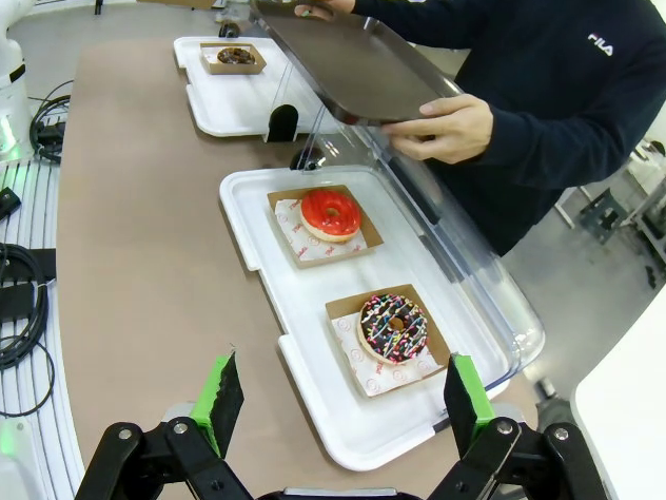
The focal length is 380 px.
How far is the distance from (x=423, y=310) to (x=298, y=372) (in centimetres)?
19.5

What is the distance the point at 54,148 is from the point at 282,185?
0.577 metres

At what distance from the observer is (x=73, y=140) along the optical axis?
549mm

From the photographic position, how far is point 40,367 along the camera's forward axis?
1.449 feet

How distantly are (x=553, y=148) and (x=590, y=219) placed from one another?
318.8 cm

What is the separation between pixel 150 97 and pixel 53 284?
411 mm

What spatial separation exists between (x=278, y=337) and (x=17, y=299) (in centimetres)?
45.7

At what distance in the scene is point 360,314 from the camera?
473 millimetres

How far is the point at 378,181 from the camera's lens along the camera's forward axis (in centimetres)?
68.8

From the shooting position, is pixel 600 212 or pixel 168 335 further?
pixel 600 212

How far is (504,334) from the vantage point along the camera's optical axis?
33.1 centimetres

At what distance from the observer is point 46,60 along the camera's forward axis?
2.082 metres

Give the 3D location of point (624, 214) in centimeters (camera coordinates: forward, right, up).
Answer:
(270.6, 260.2, 33.4)

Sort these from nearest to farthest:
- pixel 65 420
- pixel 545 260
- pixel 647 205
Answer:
pixel 65 420 < pixel 545 260 < pixel 647 205

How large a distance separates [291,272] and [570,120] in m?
0.463

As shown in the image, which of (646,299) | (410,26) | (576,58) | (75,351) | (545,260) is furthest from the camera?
(646,299)

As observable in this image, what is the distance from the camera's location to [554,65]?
1.668ft

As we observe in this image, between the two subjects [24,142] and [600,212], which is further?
[600,212]

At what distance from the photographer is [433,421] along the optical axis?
41.8cm

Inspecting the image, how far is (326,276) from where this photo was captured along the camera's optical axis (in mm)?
528

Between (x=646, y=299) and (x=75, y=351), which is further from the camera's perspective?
(x=646, y=299)

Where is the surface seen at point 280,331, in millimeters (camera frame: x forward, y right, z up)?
(463, -65, -101)

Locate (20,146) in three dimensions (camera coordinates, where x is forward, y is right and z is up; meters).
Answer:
(0.653, -0.728, 0.248)
